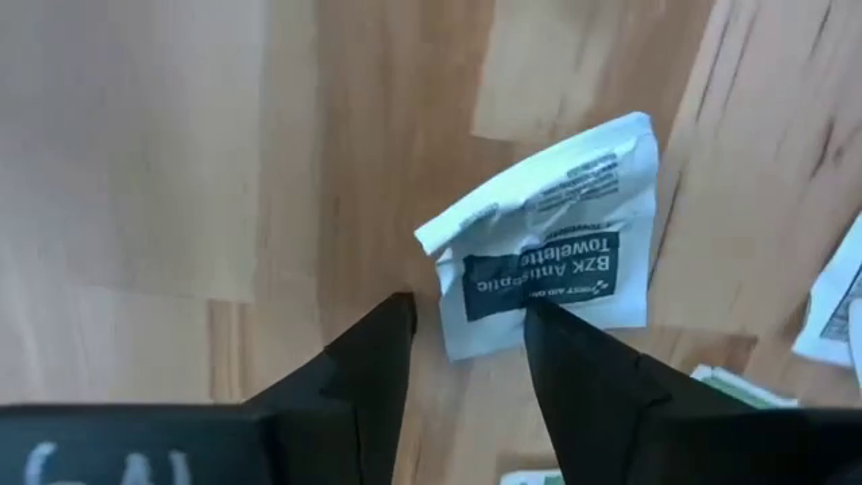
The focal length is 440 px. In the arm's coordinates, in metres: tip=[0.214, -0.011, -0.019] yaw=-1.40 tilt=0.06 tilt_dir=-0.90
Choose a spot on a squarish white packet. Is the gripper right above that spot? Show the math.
Squarish white packet: pixel (543, 237)
Spot straight below the gripper: (474, 321)
Offset right in the picture ≈ 0.012 m
Offset up in the picture ≈ 0.026 m
Picture right, in the arm's axes = (cos(yaw), sin(yaw)) = (cos(-1.40), sin(-1.40)) = (0.170, -0.985)
Picture up, in the arm's axes = (-sin(yaw), cos(yaw)) = (0.985, 0.170)
Move = offset right × picture right + offset up × picture up = 0.012 × (0.170, -0.985) + 0.026 × (0.985, 0.170) = (0.028, -0.007) m
New position = tip + move = (0.214, -0.011) + (0.028, -0.007) = (0.242, -0.018) m
Length of the move = √(0.028² + (-0.007)²) = 0.029 m
Lined up (within 0.02 m)? 0.029 ≥ 0.02, so no
